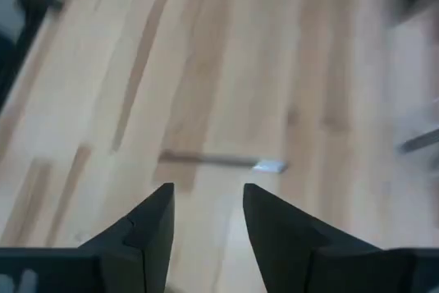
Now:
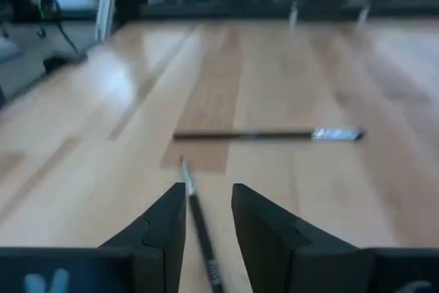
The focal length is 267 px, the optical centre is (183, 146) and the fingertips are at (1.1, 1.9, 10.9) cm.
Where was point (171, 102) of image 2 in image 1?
[157, 107]
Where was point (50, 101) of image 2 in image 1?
[49, 86]
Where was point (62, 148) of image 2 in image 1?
[78, 158]
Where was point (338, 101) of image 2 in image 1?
[287, 123]
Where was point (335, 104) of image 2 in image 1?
[282, 129]
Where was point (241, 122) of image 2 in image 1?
[210, 144]
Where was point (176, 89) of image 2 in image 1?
[161, 87]
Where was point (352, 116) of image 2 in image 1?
[288, 146]
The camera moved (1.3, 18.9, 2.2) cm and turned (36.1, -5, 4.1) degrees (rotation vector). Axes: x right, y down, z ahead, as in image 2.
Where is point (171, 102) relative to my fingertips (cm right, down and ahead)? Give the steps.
In image 1: (157, 107)
Lens distortion: small
Corrected for the turn = (157, 107) rotated by (-36.1, 5, -4.1) degrees = (183, 288)
Disparity in y = 288 - 102 = 186 px
Pixels from centre = 288 - 146 = 142 px
Depth = (focal length * move down - pixels from centre * move ahead) / disparity = (267 * 18.9 - 142 * 2.2) / 186 = (5046.3 - 312.4) / 186 = 4733.9 / 186 = 25.5 cm
Right of the camera = (x - centre x) * depth / focal length = (171 - 183) * 25.5 / 267 = -1.1 cm
Down from the camera = (y - centre y) * depth / focal length = (102 - 146) * 25.5 / 267 = -4.2 cm
From the fingertips = (right, down, depth) - fingertips = (-1.1, -4.2, 25.5) - (1.1, 1.9, 10.9) = (-2.2, -6.1, 14.6) cm
If I closed now, would that point be between the fingertips? no
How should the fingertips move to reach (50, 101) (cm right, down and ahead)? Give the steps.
In image 1: (49, 86)
Lens distortion: small
Corrected for the turn = (49, 86) rotated by (-36.1, 5, -4.1) degrees = (71, 270)
Disparity in y = 270 - 101 = 169 px
Pixels from centre = 270 - 146 = 124 px
Depth = (focal length * move down - pixels from centre * move ahead) / disparity = (267 * 18.9 - 124 * 2.2) / 169 = (5046.3 - 272.8) / 169 = 4773.5 / 169 = 28.2 cm
Right of the camera = (x - centre x) * depth / focal length = (50 - 183) * 28.2 / 267 = -14.0 cm
Down from the camera = (y - centre y) * depth / focal length = (101 - 146) * 28.2 / 267 = -4.8 cm
From the fingertips = (right, down, depth) - fingertips = (-14.0, -4.8, 28.2) - (1.1, 1.9, 10.9) = (-15.1, -6.7, 17.3) cm
If I closed now, would that point be between the fingertips? no
